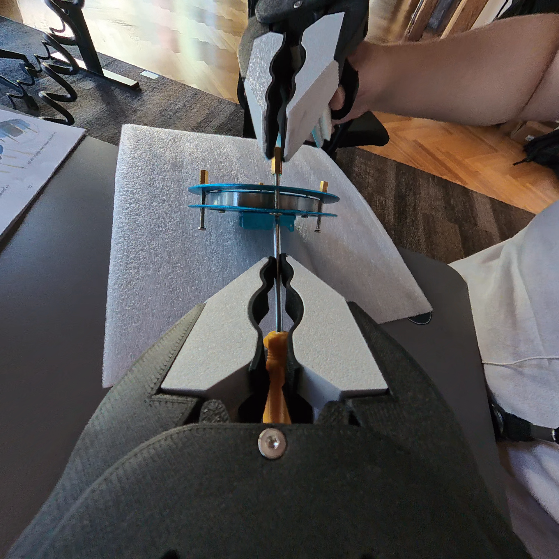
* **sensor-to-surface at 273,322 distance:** 7.6 inches
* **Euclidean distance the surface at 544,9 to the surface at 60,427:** 151.9 inches
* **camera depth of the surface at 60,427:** 5.5 inches
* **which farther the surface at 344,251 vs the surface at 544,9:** the surface at 544,9
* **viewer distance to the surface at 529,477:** 6.9 inches
